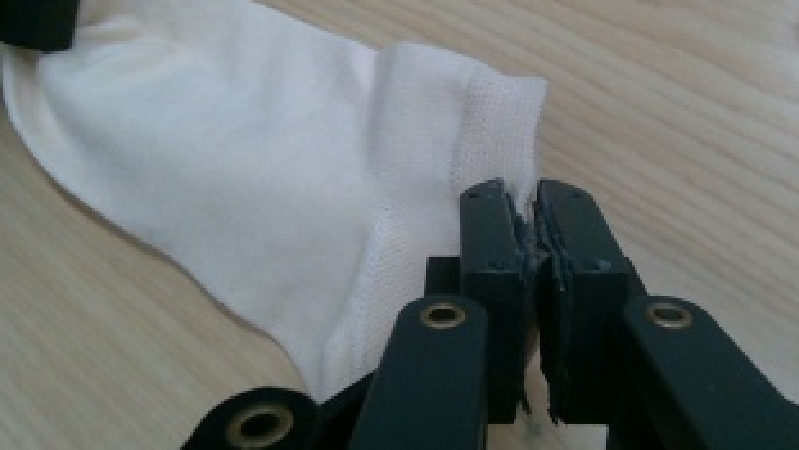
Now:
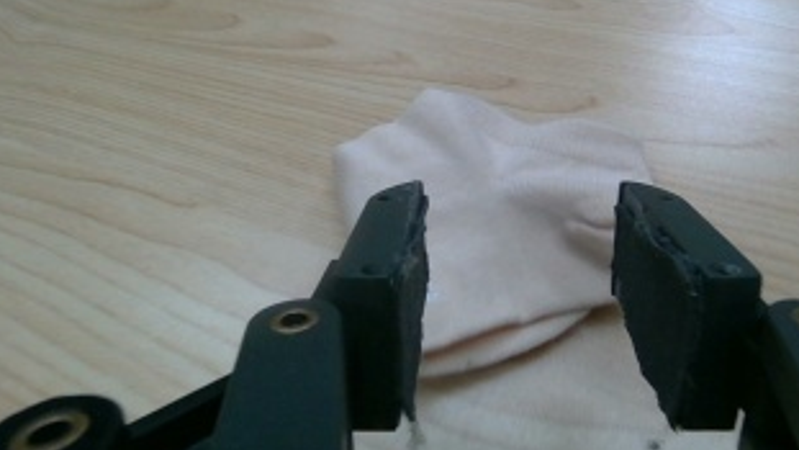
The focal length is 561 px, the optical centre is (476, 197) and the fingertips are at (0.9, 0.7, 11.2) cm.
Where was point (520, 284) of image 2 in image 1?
out of view
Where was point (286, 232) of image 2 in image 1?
[775, 44]
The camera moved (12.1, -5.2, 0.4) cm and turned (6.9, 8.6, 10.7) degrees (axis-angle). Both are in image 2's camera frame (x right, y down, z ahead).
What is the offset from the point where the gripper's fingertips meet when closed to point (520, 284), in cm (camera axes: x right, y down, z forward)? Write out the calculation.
Match in image 1: out of view, so can't triangulate
Estimated depth ≈ 15.9 cm
Right of the camera = (x - centre x) · depth / focal length = (520 - 476) · 15.9 / 561 = 1.2 cm
Down from the camera = (y - centre y) · depth / focal length = (284 - 197) · 15.9 / 561 = 2.5 cm
Offset = (right, down, depth) - fingertips = (1.2, 2.5, 15.9) - (0.9, 0.7, 11.2) = (0.3, 1.8, 4.7) cm
Between the fingers? no
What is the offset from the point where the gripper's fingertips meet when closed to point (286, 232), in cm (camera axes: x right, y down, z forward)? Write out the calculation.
Match in image 1: (775, 44)
Lens distortion: small
Corrected for the turn = (775, 44) rotated by (-6.9, -8.6, -10.7) degrees = (644, 81)
Disparity in x = 644 - 286 = 358 px
Pixels from centre = 644 - 476 = 168 px
Depth = (focal length · move right - pixels from centre · move ahead) / disparity = (561 · 12.1 - 168 · 0.4) / 358 = (6788.1 - 67.2) / 358 = 6720.9 / 358 = 18.8 cm
Right of the camera = (x - centre x) · depth / focal length = (286 - 476) · 18.8 / 561 = -6.4 cm
Down from the camera = (y - centre y) · depth / focal length = (232 - 197) · 18.8 / 561 = 1.2 cm
Offset = (right, down, depth) - fingertips = (-6.4, 1.2, 18.8) - (0.9, 0.7, 11.2) = (-7.3, 0.5, 7.6) cm
Between the fingers? no
